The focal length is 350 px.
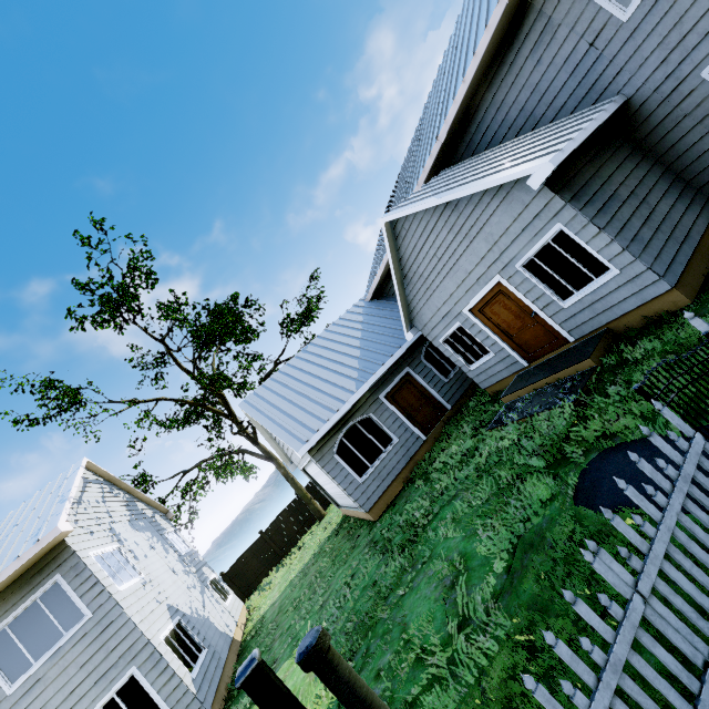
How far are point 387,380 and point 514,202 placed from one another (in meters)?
7.71

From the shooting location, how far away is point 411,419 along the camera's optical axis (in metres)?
12.9

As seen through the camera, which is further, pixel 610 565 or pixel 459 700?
pixel 459 700

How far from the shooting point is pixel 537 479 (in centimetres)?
554

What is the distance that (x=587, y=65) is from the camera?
23.4ft

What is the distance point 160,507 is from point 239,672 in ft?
65.3

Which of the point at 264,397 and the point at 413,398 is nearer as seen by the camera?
the point at 413,398

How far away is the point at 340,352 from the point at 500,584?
34.9ft

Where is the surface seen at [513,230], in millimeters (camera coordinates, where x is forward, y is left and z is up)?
(7234, -3244, 2521)

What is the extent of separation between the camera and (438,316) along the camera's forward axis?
10602 millimetres

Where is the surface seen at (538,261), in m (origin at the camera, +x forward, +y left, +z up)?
(7.32, -3.81, 1.91)

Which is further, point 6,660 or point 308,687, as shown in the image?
point 6,660

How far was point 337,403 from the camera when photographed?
12227mm

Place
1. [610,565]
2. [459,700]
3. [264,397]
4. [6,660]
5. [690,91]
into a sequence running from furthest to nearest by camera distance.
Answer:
[264,397]
[6,660]
[690,91]
[459,700]
[610,565]

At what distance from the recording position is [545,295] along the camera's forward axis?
25.2 feet

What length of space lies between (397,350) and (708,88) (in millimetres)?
9548

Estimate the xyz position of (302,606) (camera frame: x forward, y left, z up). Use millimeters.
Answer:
(10789, 1568, -7670)

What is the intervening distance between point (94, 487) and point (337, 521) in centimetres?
1022

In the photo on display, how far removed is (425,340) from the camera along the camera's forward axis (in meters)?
14.2

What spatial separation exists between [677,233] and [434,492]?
23.8 ft

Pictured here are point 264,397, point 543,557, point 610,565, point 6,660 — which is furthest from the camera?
point 264,397

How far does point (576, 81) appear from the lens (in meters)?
7.41

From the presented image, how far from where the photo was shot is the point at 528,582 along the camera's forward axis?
4.41 metres
